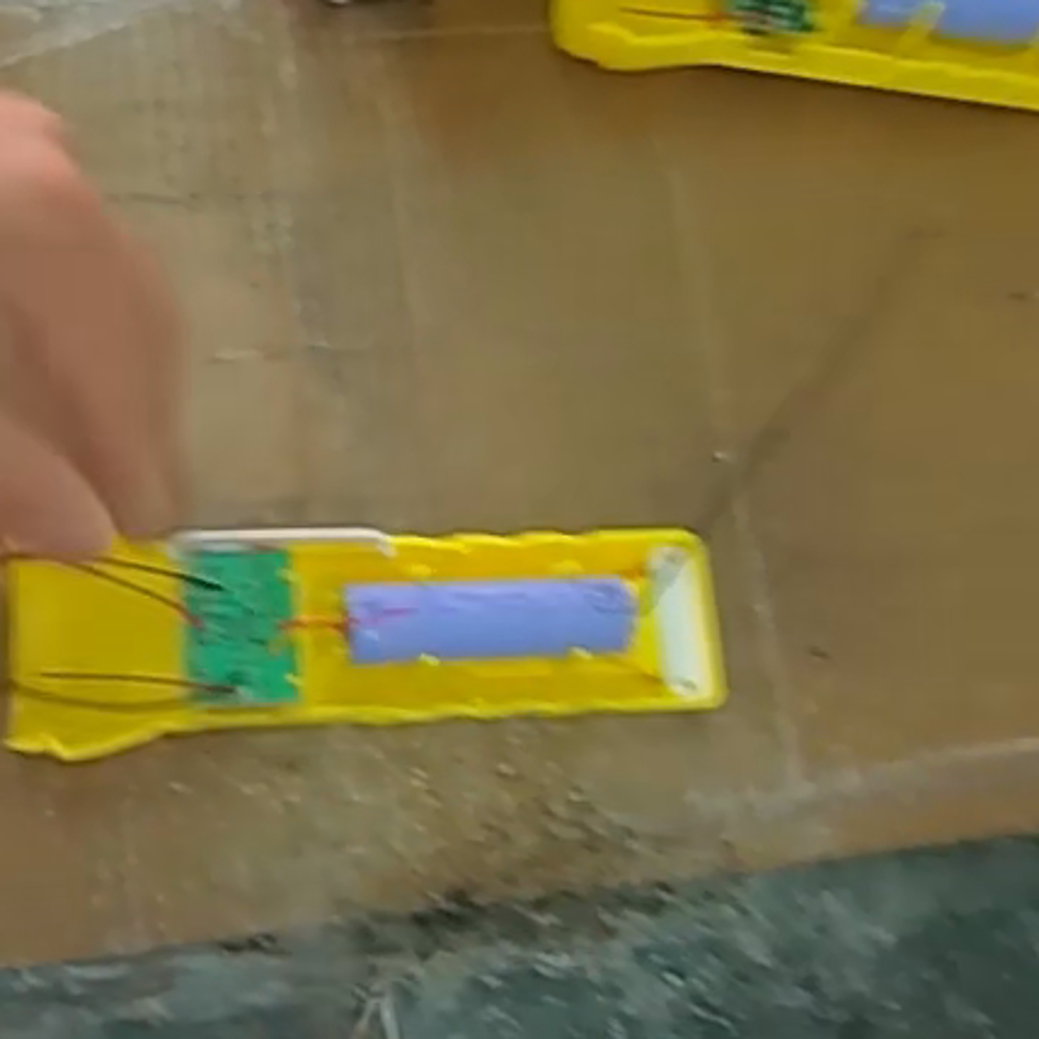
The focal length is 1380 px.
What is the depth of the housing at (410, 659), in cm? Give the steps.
Edges: (2, 659), (714, 600)
Actual span ≈ 16.0 cm
Span in the image = √((714 - 2)² + (659 - 600)²) = 714 px
Distance from the camera = focal length × actual span / span in the image = 1380 × 16.0 / 714 = 30.9 cm
